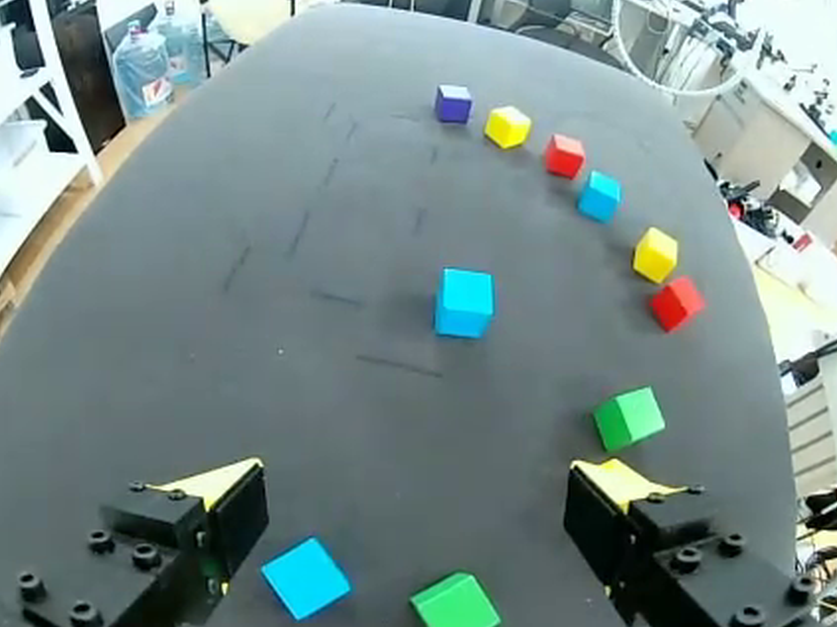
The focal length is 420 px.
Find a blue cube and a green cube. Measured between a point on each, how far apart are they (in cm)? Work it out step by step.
Blue cube: pixel (464, 305), depth ≈ 24.5 cm
Green cube: pixel (456, 608), depth ≈ 15.7 cm
Gap across the image ≈ 14.1 cm
Depth gap = 24.5 − 15.7 = 8.8 cm
Straight-line distance = √(gap across the image² + depth gap²) = √(14.1² + 8.8²) = 16.6 cm
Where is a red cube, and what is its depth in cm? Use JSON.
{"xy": [564, 153], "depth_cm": 35.9}
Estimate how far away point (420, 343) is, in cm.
26.2
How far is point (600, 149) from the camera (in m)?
0.429
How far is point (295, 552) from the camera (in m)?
0.163
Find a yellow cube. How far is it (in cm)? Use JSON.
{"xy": [657, 248], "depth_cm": 30.2}
